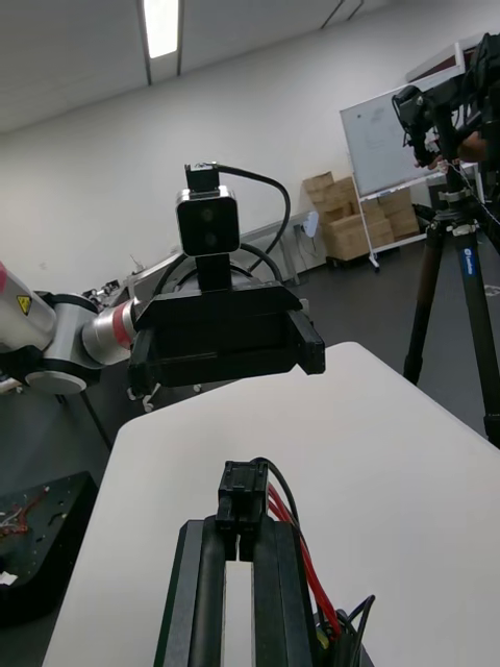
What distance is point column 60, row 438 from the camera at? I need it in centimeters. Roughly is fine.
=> 306 centimetres
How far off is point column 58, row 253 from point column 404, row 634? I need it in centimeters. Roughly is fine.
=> 491 centimetres
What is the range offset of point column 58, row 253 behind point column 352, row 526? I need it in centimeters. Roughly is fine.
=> 402 centimetres
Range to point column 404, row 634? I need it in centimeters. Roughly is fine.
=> 43 centimetres
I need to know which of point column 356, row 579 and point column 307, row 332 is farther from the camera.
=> point column 356, row 579
